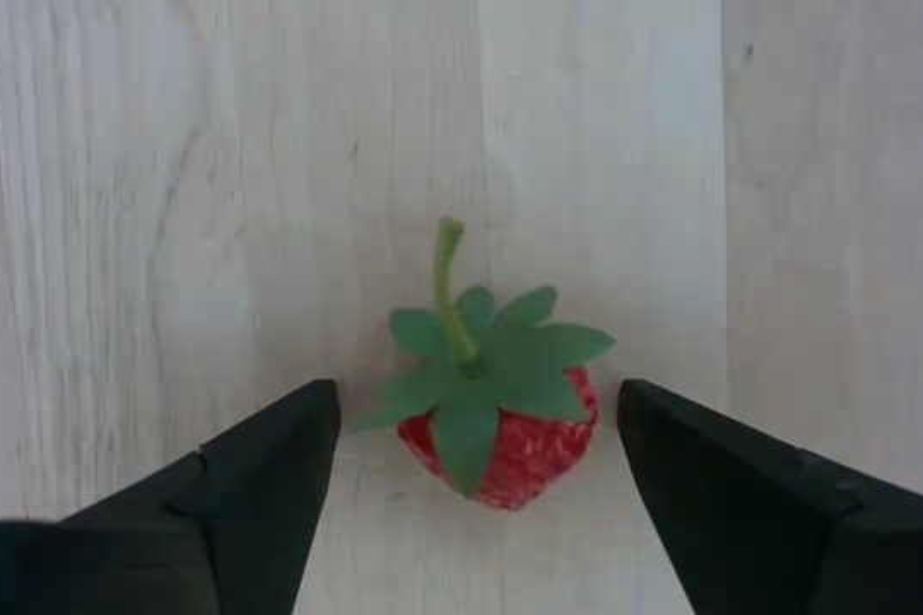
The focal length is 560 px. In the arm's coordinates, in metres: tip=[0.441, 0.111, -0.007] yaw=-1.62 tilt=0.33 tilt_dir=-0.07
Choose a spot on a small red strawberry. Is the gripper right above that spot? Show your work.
Small red strawberry: at (498, 434)
Going straight down, the gripper lands at: (481, 409)
Error right in the image ≈ 0.000 m
Error up in the image ≈ 0.002 m
Image right, in the arm's axes = (cos(yaw), sin(yaw)) = (cos(-1.62), sin(-1.62)) = (-0.049, -0.999)
Image up, in the arm's axes = (-sin(yaw), cos(yaw)) = (0.999, -0.049)
Move = error right · image right + error up · image up = 0.000 · (-0.049, -0.999) + 0.002 · (0.999, -0.049) = (0.002, 0.000) m
Goal = tip + move = (0.441, 0.111) + (0.002, 0.000) = (0.443, 0.111) m
Length of the move = √(0.002² + 0.000²) = 0.002 m
Lined up (within 0.02 m)? 0.002 < 0.02, so yes
